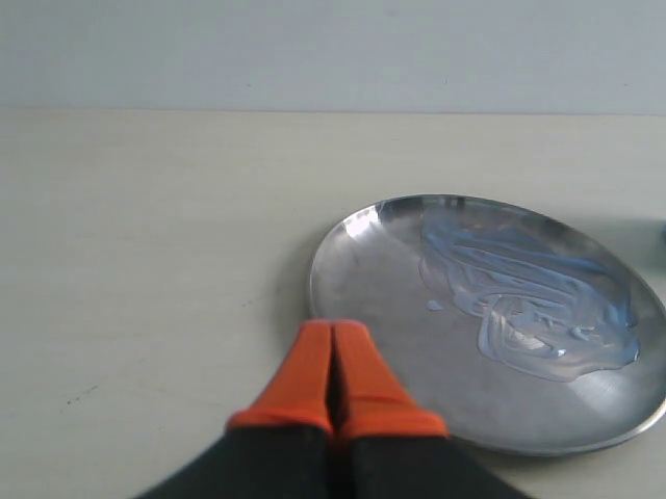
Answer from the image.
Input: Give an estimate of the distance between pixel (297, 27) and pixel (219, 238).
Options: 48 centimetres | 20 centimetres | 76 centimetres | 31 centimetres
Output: 31 centimetres
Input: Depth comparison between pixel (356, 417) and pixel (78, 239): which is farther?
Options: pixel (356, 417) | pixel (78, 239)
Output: pixel (78, 239)
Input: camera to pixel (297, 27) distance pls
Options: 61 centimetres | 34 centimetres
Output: 61 centimetres
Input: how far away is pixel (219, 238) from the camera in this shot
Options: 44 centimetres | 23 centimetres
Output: 44 centimetres
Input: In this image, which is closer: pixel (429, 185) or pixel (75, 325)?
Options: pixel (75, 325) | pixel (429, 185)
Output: pixel (75, 325)
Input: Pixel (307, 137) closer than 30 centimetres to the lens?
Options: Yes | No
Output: No
